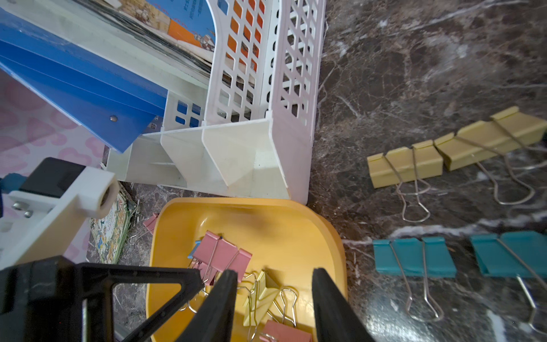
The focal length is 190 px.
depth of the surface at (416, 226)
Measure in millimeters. I'd estimate 163 mm.
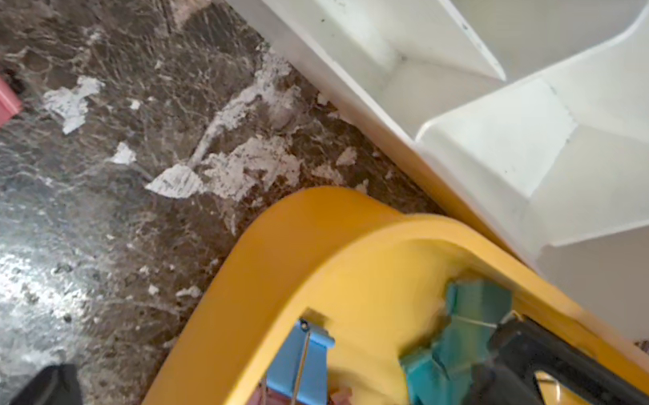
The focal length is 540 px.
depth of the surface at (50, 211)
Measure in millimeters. I'd estimate 176 mm.
